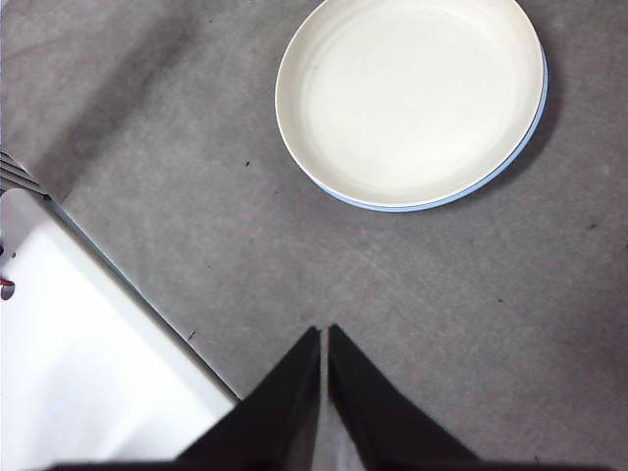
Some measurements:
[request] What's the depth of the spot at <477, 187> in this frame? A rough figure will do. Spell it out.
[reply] three hundred six millimetres
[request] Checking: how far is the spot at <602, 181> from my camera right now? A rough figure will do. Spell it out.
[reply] three hundred four millimetres
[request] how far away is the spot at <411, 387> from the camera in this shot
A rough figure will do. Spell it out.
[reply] three hundred seven millimetres
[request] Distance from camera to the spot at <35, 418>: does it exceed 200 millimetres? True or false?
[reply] true
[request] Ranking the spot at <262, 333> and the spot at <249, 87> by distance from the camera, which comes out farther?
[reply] the spot at <249, 87>
